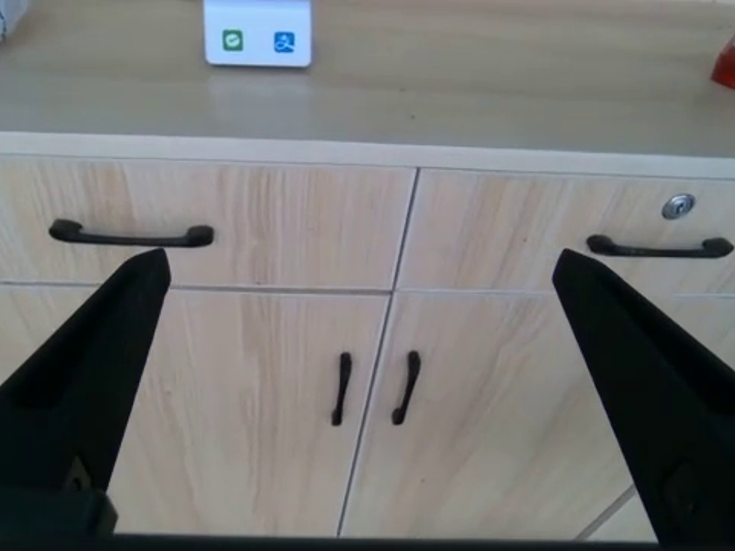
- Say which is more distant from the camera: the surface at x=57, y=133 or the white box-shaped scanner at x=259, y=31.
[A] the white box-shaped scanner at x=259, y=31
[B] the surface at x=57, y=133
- A
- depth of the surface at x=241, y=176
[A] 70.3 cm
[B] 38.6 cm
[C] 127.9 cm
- B
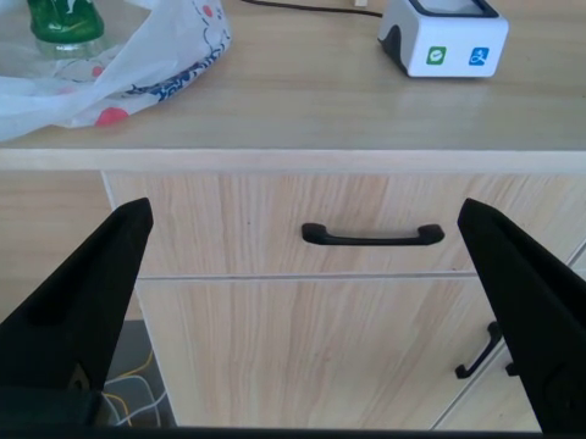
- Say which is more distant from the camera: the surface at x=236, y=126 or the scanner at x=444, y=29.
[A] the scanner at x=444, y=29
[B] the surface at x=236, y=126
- A
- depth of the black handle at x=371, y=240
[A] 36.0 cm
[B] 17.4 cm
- A
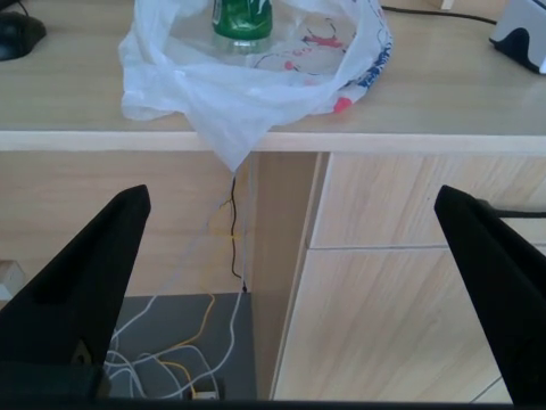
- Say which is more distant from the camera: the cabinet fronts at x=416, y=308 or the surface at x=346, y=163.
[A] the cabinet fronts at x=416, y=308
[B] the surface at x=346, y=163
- A
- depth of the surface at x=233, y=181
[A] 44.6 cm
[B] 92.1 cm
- B
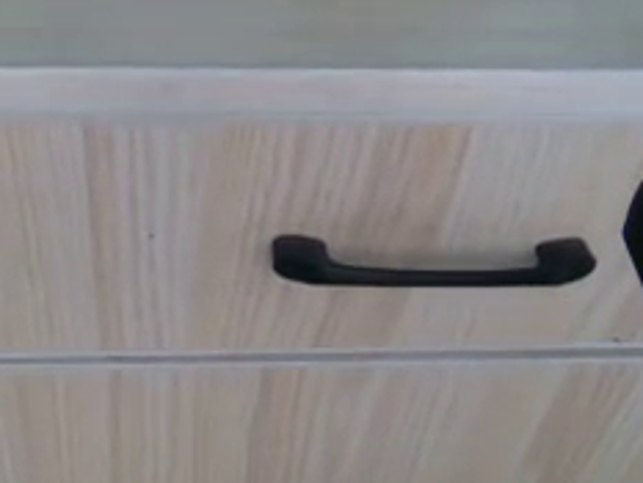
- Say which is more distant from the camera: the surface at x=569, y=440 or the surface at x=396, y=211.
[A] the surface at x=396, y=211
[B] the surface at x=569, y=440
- B
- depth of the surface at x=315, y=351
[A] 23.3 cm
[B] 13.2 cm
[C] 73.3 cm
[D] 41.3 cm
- D
